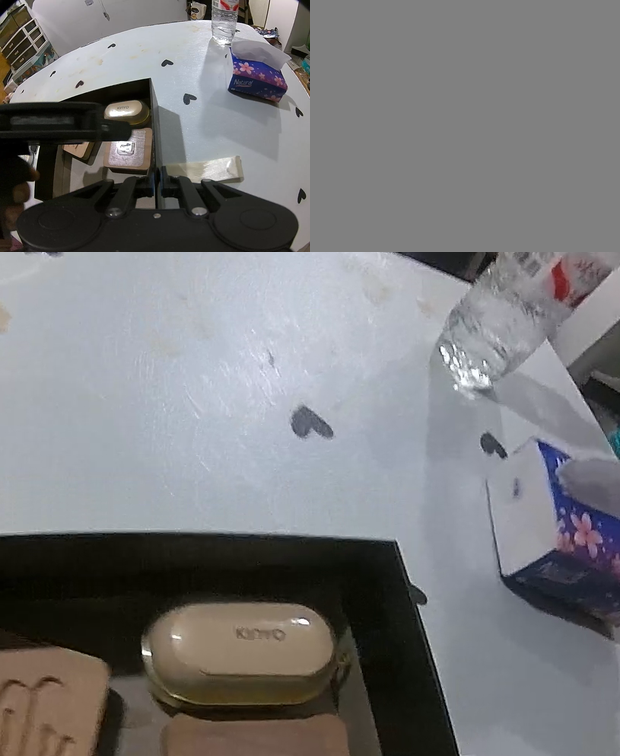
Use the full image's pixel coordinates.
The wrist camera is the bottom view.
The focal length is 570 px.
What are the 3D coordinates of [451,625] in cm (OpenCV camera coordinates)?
(7.6, 6.3, 29.3)

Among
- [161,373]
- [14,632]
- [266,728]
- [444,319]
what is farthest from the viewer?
[444,319]

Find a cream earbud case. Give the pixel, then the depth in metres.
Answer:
(239,646), 0.190 metres

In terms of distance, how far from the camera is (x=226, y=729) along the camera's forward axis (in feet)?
0.631

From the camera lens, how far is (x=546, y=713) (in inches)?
11.51

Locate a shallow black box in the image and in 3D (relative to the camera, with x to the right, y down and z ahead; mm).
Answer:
(389, 636), at (30, 49, 206)

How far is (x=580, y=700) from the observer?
1.024ft

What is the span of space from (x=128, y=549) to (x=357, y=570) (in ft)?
0.293

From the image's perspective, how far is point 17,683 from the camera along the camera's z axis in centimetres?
16.5

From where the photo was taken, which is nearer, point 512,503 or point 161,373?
point 161,373

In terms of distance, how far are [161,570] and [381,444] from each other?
0.196 meters

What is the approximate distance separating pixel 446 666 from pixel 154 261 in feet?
1.052

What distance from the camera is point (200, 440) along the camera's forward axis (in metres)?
0.287

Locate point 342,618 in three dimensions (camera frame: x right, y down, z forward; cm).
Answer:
(1.3, 4.5, 22.1)

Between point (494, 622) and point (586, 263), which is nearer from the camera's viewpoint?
point (494, 622)

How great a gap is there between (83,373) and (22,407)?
41 mm

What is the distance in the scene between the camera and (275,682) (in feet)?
0.631

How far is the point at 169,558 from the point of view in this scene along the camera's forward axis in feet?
0.599

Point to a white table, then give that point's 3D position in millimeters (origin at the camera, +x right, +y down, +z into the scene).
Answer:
[148,383], at (-85, -68, 295)

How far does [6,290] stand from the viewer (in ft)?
0.962
